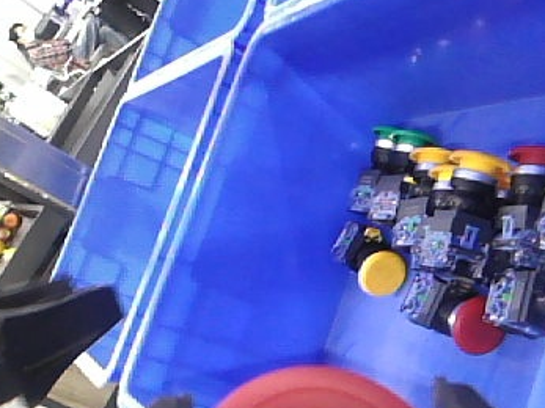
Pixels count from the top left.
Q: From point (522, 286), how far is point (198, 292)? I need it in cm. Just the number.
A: 26.2
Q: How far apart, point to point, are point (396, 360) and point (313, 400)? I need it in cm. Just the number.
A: 47.2
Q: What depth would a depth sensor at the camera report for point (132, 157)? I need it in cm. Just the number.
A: 96.9
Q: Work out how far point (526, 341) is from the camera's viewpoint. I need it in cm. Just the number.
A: 44.8
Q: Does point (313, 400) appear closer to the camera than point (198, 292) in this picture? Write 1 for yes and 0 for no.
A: 1
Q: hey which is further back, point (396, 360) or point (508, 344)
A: point (396, 360)
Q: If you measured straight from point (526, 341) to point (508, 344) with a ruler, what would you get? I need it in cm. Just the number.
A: 1.4
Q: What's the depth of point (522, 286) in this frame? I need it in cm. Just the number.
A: 43.6
